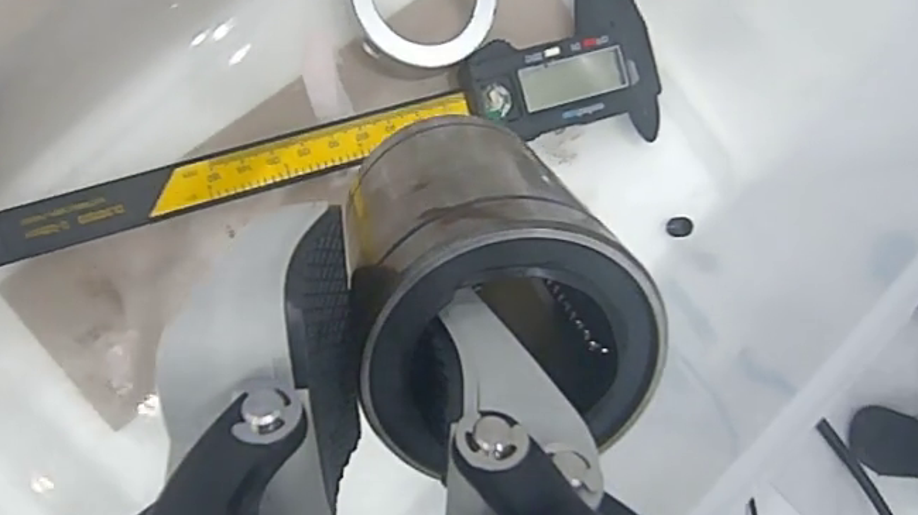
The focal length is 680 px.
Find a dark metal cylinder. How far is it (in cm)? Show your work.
Location: (452, 209)
Endpoints: (356, 310), (637, 261)
Size in the image = √((637 − 356)² + (310 − 261)²) = 285 px
Actual size ≈ 4.8 cm
Distance from the camera = focal length × actual size / size in the image = 680 × 4.8 / 285 = 11.5 cm
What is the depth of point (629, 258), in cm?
11.4
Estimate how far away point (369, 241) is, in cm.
13.2
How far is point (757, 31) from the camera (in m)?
0.266
